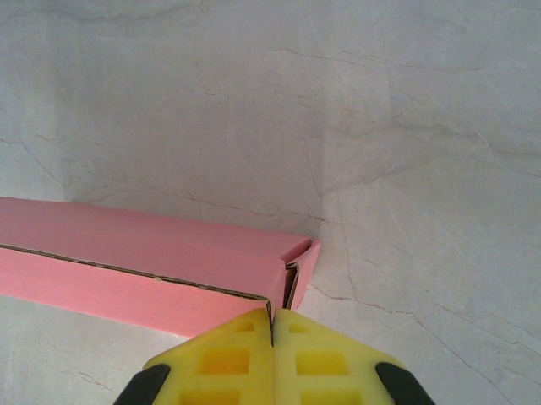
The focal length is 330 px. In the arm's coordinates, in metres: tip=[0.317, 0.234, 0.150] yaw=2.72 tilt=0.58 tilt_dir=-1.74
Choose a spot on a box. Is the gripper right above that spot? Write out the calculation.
Box: at (172, 274)
Where the gripper would land: (303, 276)
Gap right in the image ≈ -0.033 m
Gap up in the image ≈ 0.015 m
Image right, in the arm's axes = (cos(yaw), sin(yaw)) = (cos(2.72), sin(2.72)) = (-0.912, 0.409)
Image up, in the arm's axes = (-sin(yaw), cos(yaw)) = (-0.409, -0.912)
Move = gap right * image right + gap up * image up = -0.033 * (-0.912, 0.409) + 0.015 * (-0.409, -0.912) = (0.024, -0.027) m
New position = tip + move = (0.317, 0.234) + (0.024, -0.027) = (0.341, 0.207) m
Length of the move = sqrt(0.024^2 + (-0.027)^2) = 0.036 m
Lined up (within 0.02 m)? 0.036 >= 0.02, so no
